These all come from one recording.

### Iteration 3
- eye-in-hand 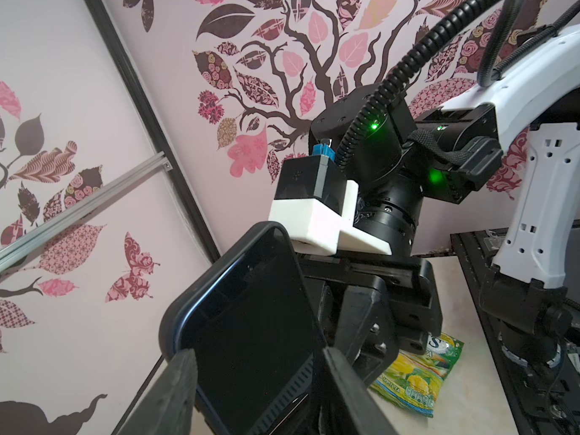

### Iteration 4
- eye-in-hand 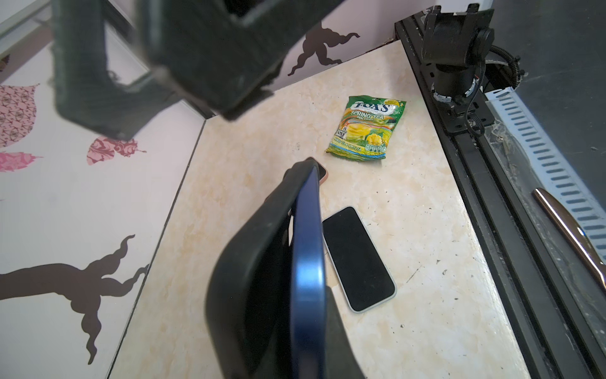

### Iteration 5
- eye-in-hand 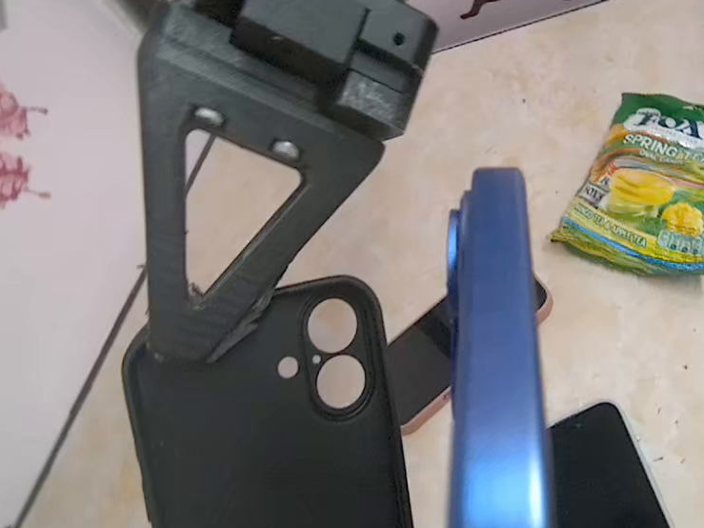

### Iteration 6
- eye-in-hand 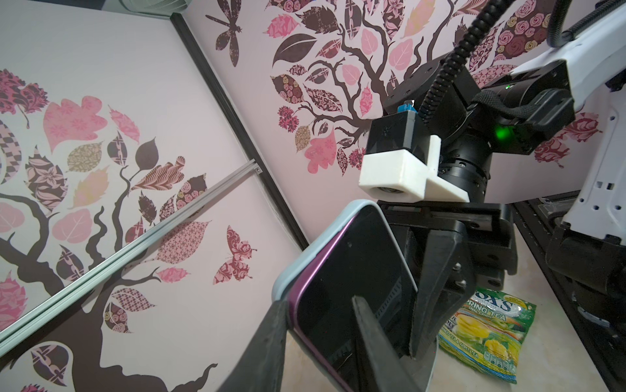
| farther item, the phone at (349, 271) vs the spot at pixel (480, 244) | The spot at pixel (480, 244) |
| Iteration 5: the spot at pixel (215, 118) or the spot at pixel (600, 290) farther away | The spot at pixel (600, 290) |
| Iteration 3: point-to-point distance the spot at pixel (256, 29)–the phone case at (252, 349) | 71.2 cm |
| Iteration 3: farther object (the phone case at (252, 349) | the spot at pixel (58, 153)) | The spot at pixel (58, 153) |
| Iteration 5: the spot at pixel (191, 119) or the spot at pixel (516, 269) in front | The spot at pixel (516, 269) |
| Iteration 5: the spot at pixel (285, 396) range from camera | 21.0 cm |
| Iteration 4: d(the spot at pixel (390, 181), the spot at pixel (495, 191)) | 14.6 cm |
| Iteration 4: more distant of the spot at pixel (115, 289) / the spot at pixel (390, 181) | The spot at pixel (115, 289) |
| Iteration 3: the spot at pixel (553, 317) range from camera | 41.0 cm |
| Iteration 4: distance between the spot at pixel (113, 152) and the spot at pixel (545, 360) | 88.8 cm |
